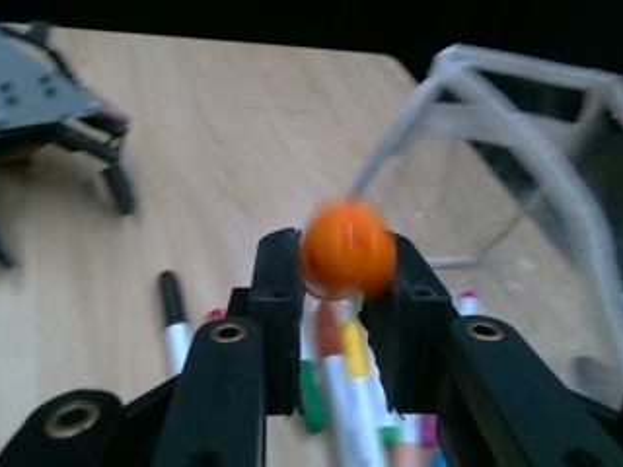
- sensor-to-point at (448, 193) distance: 50.4 cm.
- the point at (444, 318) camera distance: 7.5 cm.
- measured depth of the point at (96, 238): 32.6 cm.
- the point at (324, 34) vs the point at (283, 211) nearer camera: The point at (283, 211).
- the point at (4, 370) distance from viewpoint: 25.0 cm.
